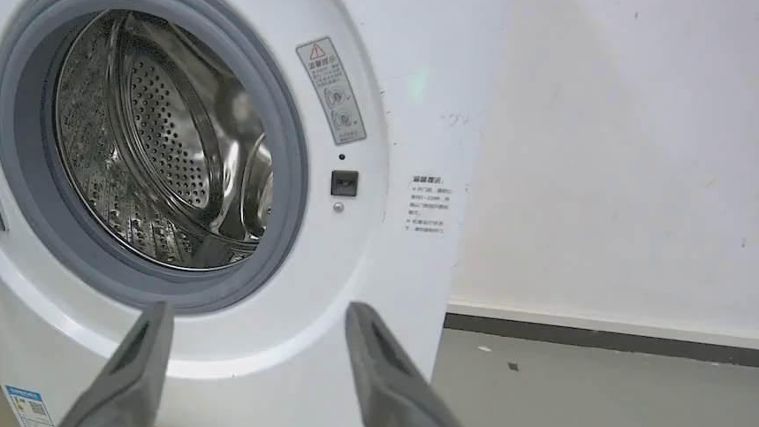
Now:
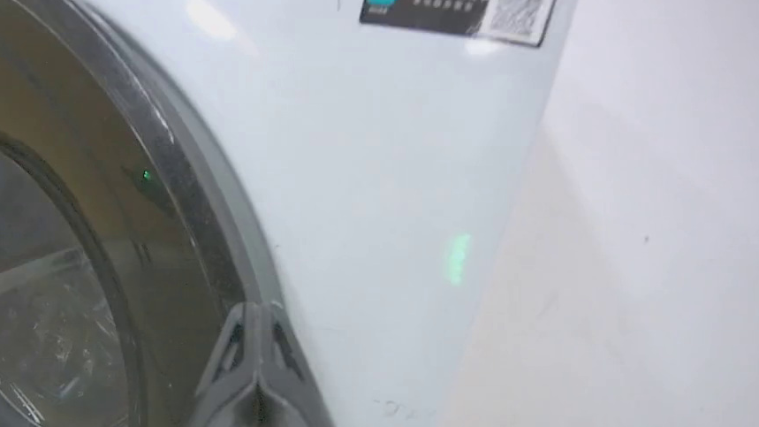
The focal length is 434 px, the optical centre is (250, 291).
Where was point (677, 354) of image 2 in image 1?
[668, 116]
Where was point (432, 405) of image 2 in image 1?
[475, 107]
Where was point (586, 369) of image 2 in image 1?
[591, 147]
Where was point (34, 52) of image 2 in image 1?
out of view
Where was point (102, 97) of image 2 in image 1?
out of view
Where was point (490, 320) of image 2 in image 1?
[505, 122]
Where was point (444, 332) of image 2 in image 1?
[478, 54]
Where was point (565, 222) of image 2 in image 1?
[560, 15]
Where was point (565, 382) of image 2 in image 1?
[574, 163]
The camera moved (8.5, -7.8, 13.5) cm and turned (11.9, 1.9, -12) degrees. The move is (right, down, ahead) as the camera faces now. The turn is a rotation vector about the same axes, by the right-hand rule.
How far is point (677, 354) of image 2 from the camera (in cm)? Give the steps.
Match in image 1: (668, 116)
Lens distortion: too large to triangulate
Depth: about 55.0 cm
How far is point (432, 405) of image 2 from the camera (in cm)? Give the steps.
Match in image 1: (475, 107)
Lens distortion: small
Without the rotation = (475, 107) rotated by (-11.9, -1.9, 12) degrees = (468, 252)
Parallax in y = 252 - 405 = -153 px
Pixels from centre = 252 - 291 = -39 px
Depth = (focal length * move down - pixels from centre * move ahead) / parallax = (434 * (-7.8) - (-39) * 13.5) / (-153) = (-3385.2 - (-526.5)) / (-153) = -2858.7 / (-153) = 18.7 cm
